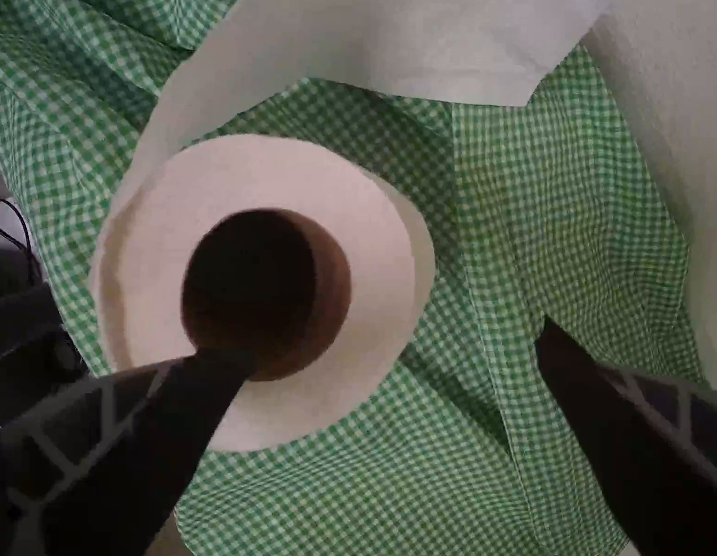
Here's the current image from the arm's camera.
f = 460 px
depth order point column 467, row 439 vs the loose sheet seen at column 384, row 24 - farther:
Point column 467, row 439
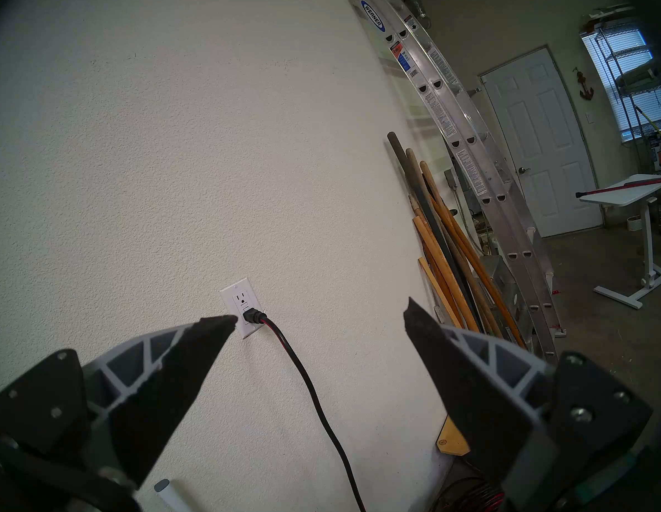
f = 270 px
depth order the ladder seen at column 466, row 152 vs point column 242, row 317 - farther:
The ladder seen at column 466, row 152
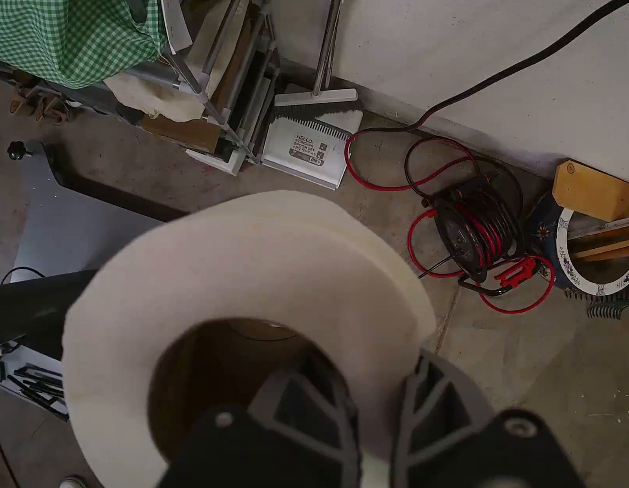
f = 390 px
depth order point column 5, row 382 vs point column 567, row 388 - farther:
Point column 567, row 388
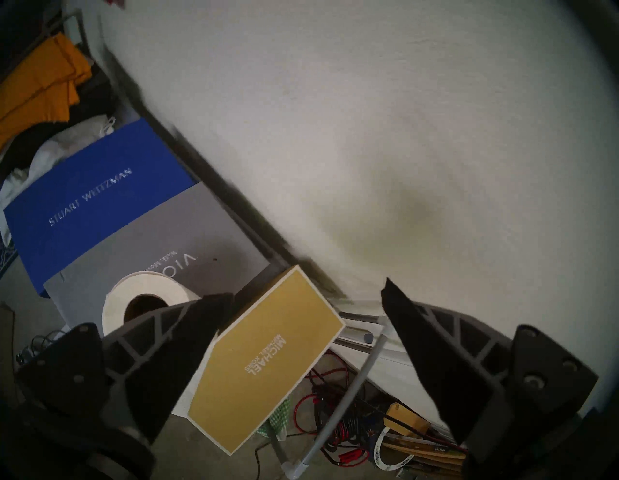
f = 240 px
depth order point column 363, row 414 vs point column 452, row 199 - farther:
Point column 363, row 414
